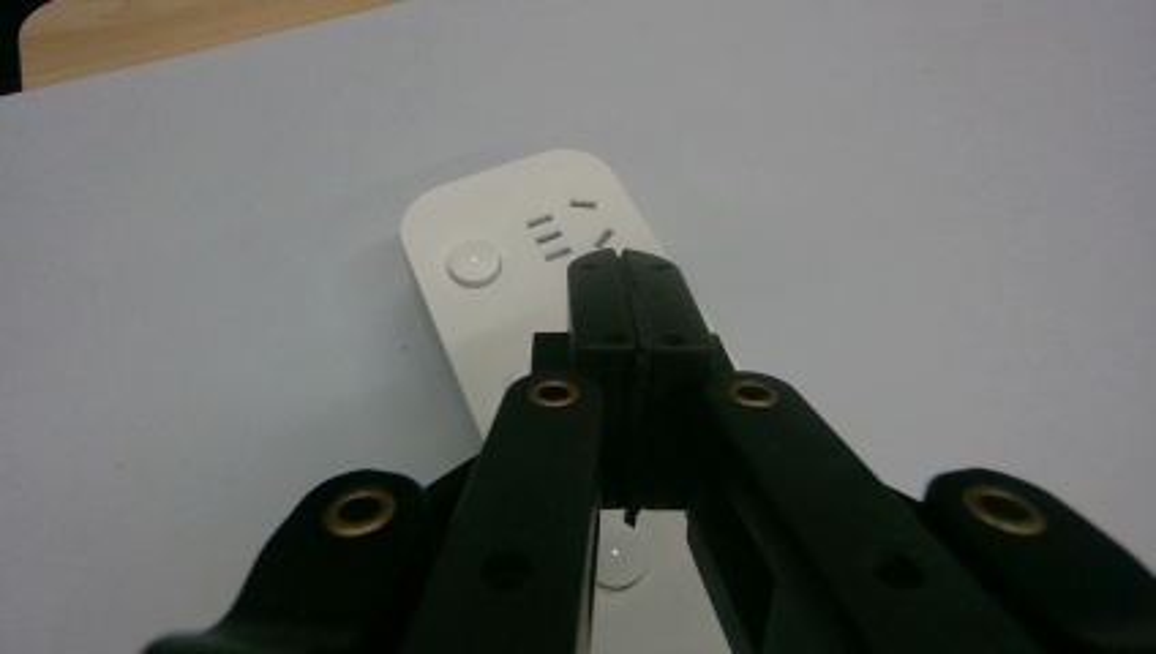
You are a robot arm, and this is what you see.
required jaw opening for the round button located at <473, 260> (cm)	1.5
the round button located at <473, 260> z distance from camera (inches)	6.6
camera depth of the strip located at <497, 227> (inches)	6.9
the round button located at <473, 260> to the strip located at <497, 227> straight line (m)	0.015
